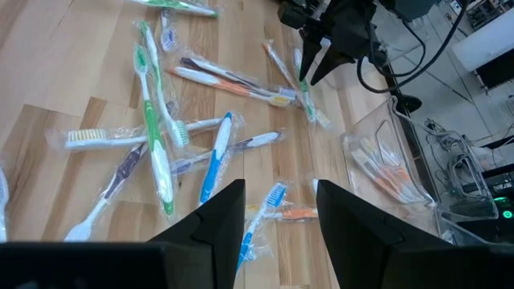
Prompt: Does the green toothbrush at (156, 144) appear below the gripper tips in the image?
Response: no

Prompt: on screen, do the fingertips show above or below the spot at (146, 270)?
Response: above

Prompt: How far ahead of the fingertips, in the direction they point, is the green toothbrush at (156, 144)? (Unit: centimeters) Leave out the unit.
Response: 13.7

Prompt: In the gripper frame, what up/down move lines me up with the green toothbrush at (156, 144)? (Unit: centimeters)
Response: 3.0 down

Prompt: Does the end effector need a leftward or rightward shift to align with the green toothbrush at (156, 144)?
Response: left

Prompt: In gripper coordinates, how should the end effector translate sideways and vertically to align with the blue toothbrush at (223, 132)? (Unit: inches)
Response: 1.9 left, 1.4 down

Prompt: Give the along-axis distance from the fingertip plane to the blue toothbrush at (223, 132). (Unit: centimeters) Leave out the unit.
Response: 18.9

